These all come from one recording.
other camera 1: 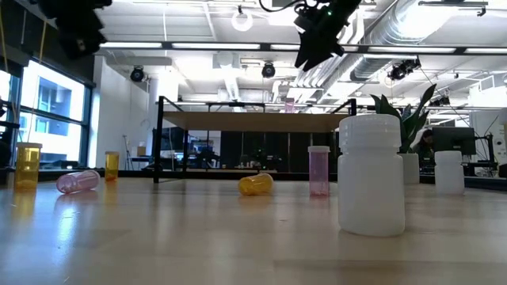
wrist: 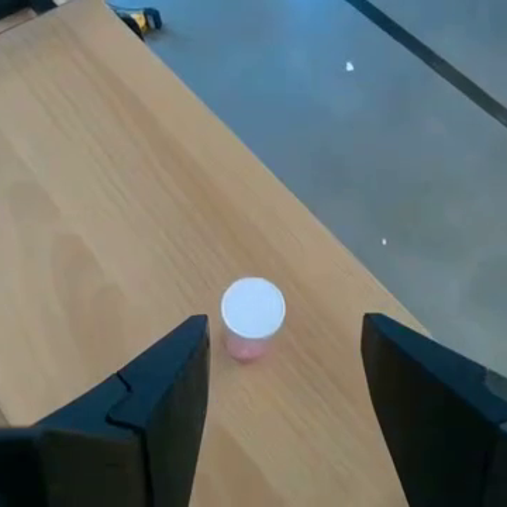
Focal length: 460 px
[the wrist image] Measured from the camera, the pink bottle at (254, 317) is 184 millimeters away.
